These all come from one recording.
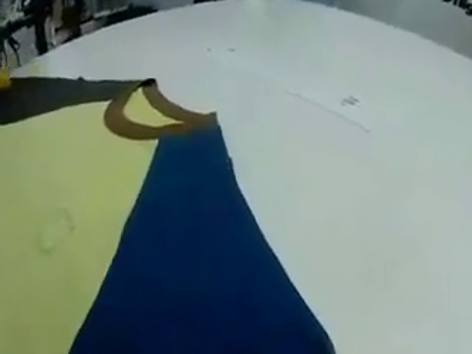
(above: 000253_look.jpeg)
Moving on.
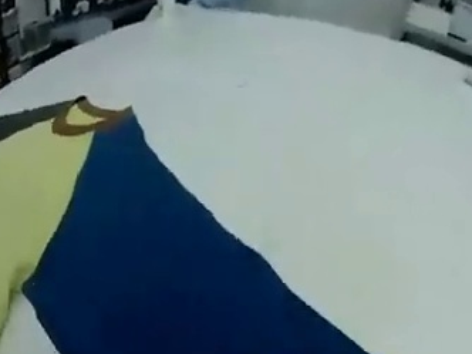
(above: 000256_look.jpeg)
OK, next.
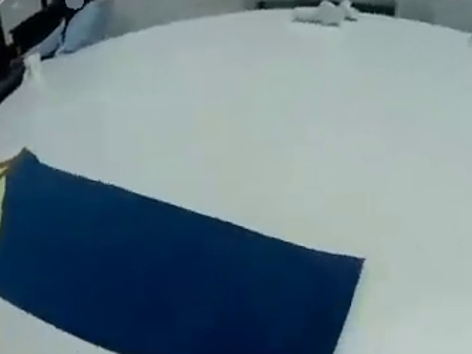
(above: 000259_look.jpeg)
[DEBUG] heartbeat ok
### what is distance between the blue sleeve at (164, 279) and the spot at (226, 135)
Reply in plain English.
Approximately 149 mm.

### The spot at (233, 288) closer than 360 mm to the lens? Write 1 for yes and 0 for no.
1

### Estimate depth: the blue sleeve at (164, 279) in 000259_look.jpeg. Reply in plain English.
The blue sleeve at (164, 279) in 000259_look.jpeg sits about 169 mm away.

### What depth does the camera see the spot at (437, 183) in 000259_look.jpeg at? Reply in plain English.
Maybe 191 mm.

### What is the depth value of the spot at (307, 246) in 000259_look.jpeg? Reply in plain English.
It's roughly 170 mm from the lens.

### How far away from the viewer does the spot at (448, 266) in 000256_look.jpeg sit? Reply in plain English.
Looks like 153 mm.

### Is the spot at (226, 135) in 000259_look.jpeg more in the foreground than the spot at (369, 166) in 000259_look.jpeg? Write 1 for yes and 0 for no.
0

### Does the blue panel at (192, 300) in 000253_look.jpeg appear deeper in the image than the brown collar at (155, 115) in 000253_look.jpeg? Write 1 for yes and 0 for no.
0

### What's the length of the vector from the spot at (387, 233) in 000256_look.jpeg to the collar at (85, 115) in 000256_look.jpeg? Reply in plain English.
About 355 mm.

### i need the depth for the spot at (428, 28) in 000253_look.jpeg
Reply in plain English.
1834 mm or so.

